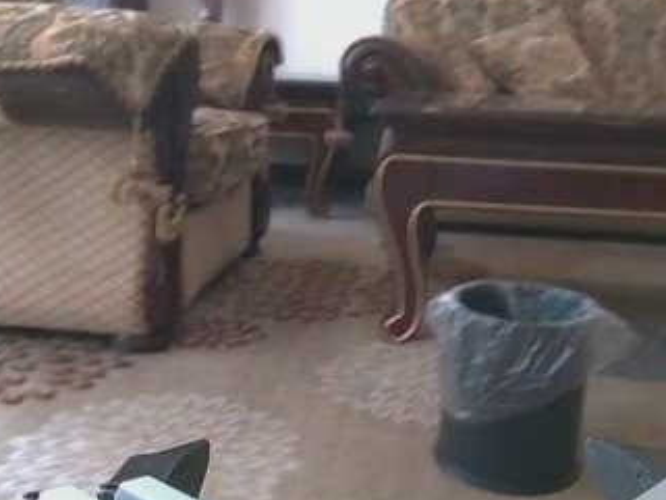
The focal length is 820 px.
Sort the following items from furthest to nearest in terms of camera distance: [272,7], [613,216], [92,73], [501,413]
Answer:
[272,7] > [613,216] > [92,73] > [501,413]

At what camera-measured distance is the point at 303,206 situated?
3.351 meters

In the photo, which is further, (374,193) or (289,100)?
(289,100)

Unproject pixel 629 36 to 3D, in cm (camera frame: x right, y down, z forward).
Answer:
(119.6, -85.9, 326.4)

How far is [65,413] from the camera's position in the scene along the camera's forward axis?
1.407m

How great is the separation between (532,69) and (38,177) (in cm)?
204.3

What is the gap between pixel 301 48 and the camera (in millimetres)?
3773

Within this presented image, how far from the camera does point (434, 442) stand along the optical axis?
4.378ft

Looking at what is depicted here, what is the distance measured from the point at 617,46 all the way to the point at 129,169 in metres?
2.441

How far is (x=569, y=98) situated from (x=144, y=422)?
2.242 m

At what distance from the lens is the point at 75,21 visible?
140.7 centimetres

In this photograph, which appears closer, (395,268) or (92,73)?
(92,73)

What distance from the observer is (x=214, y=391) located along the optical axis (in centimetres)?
152.5

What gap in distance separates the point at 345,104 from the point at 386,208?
1.311 metres

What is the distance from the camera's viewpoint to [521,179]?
1.690 meters

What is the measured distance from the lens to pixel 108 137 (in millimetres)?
1587

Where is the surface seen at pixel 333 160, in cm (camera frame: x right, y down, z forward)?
(0.3, -33.4, 309.8)

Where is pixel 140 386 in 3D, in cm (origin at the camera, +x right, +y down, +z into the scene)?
(-35.7, 25.6, 152.6)

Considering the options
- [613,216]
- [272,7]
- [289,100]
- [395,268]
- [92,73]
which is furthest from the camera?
[272,7]

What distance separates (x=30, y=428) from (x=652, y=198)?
1.260 m

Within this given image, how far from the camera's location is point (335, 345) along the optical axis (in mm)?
1784

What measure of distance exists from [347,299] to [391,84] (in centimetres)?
100.4

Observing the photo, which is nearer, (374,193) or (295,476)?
(295,476)
